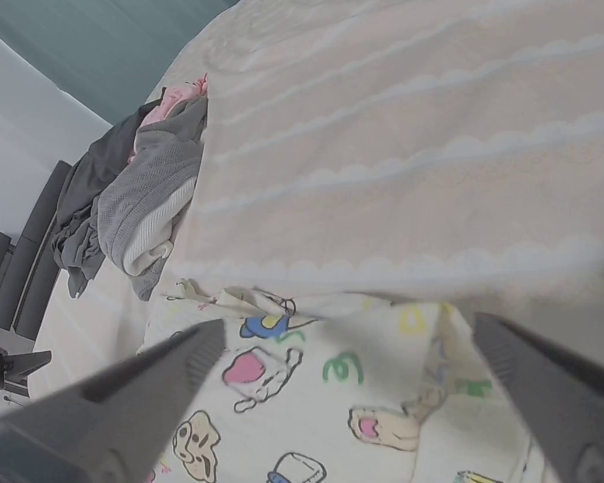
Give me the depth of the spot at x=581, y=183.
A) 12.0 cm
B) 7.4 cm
A)

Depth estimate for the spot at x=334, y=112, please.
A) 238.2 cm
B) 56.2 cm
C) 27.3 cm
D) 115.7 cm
C)

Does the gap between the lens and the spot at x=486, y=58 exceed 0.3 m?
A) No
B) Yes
A)

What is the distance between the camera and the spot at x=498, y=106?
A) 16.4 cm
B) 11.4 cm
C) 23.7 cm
A)

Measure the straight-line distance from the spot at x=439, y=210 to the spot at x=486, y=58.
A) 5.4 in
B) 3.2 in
A)

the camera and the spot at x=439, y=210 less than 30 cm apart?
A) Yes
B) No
A)

